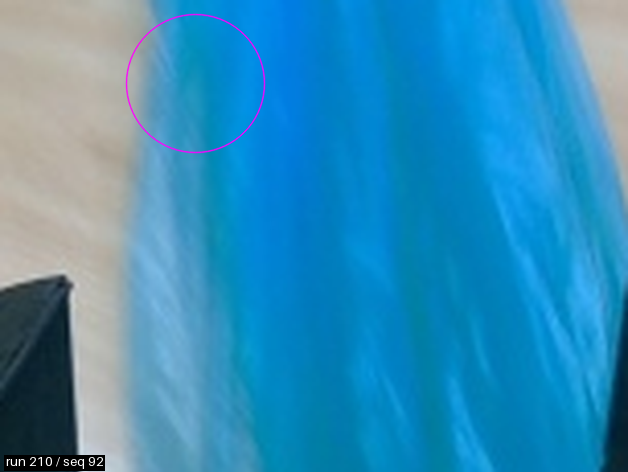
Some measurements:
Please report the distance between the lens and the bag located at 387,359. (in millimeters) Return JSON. {"estimate_mm": 201}
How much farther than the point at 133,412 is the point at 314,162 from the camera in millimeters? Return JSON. {"estimate_mm": 42}
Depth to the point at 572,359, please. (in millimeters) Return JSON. {"estimate_mm": 204}
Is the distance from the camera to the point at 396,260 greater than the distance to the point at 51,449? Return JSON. {"estimate": true}
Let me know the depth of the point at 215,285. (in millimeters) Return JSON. {"estimate_mm": 209}
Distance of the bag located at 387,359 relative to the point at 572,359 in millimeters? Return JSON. {"estimate_mm": 42}
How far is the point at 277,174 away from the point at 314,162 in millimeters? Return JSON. {"estimate_mm": 10}
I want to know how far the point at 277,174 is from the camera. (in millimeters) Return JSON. {"estimate_mm": 229}
